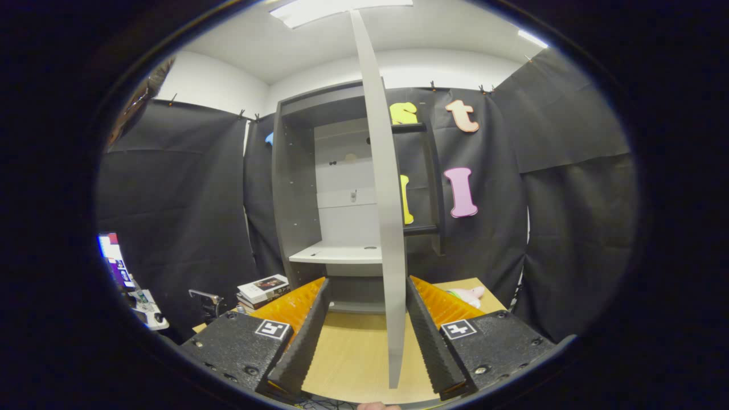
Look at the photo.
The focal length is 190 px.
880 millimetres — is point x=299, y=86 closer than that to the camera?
no
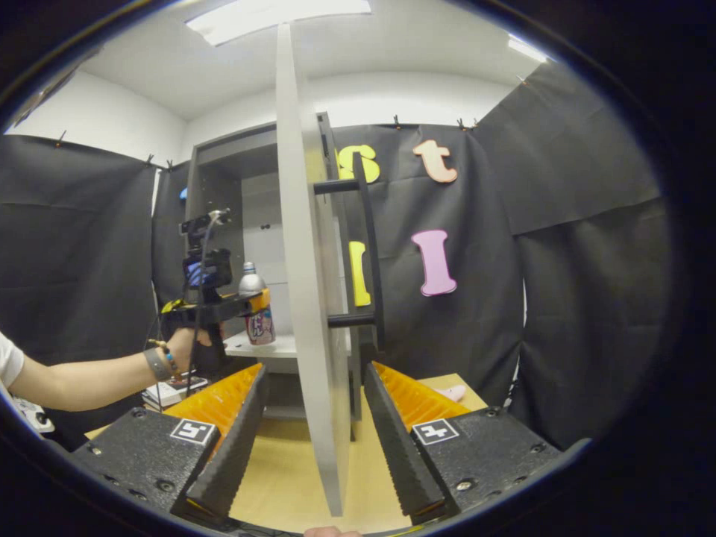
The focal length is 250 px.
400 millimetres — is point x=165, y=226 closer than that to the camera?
no
